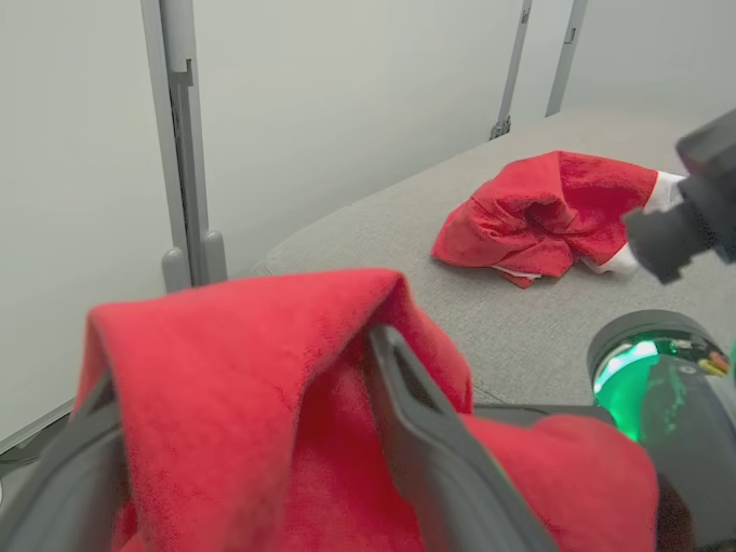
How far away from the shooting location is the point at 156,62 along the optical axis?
648mm

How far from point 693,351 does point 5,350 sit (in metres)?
0.693

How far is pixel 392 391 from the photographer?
82 millimetres

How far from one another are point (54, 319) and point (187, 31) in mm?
415

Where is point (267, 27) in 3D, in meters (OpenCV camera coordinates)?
(-0.147, -0.364, 0.774)

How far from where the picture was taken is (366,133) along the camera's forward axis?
1.080 metres

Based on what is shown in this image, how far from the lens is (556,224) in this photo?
49.4 centimetres

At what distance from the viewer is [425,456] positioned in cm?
7.1

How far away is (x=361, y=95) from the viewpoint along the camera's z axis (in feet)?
3.347

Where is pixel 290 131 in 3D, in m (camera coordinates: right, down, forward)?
(-0.132, -0.245, 0.896)

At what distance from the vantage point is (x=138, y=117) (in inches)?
25.70

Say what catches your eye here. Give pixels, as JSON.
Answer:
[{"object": "cloth", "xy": [262, 534]}]

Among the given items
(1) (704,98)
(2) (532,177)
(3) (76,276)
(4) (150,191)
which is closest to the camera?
(2) (532,177)

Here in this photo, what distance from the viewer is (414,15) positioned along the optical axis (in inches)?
41.65

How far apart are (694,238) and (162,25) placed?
0.693 metres

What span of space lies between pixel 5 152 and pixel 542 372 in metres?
0.573

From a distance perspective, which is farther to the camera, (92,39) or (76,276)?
(76,276)

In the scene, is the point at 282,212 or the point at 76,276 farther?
the point at 282,212
